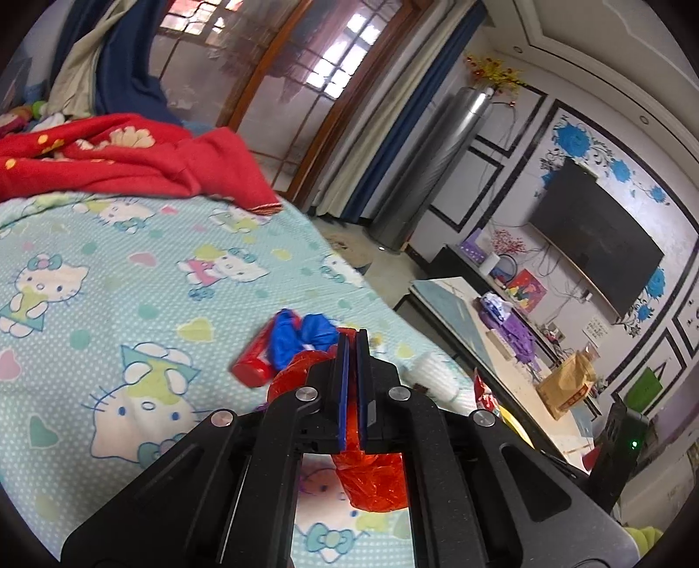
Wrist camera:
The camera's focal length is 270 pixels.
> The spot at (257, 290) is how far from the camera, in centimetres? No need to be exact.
32 centimetres.
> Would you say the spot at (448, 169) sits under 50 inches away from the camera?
No.
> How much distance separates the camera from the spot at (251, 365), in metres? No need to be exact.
0.21 metres.
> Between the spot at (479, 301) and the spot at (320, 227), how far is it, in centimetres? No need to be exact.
134 centimetres.
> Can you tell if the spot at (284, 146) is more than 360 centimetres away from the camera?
No.
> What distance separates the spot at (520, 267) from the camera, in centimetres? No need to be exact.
199 centimetres.
